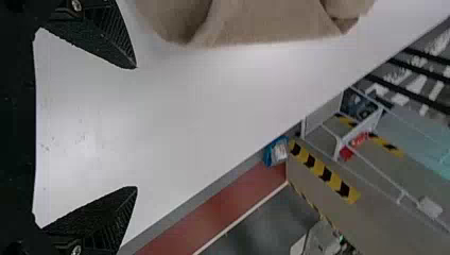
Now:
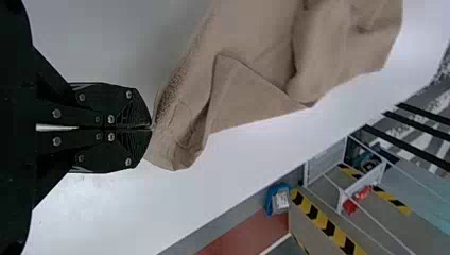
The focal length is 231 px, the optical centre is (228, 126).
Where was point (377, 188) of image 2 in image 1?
[372, 134]
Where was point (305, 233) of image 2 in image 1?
[302, 180]
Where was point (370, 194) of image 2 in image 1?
[366, 141]
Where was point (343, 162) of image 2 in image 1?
[339, 111]
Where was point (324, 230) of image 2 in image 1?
[320, 176]
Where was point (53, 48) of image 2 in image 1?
out of view
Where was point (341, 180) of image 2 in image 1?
[337, 129]
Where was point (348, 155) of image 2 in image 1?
[344, 104]
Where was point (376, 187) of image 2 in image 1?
[371, 134]
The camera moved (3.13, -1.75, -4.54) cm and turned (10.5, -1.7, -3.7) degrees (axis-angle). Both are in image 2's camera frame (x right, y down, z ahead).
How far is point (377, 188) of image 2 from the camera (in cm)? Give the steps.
Match in image 1: (372, 134)
Lens distortion: small
Without the rotation = (372, 134) rotated by (-10.5, 1.7, 3.7) degrees = (384, 188)
Shift in x = 384 - 377 = 7 px, too small to triangulate
Depth by eye ~ 219.9 cm
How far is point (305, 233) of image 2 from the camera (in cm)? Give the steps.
Match in image 1: (302, 180)
Lens distortion: small
Without the rotation = (302, 180) rotated by (-10.5, 1.7, 3.7) degrees = (309, 233)
Shift in x = 309 - 305 = 4 px, too small to triangulate
Depth by eye ~ 236.2 cm
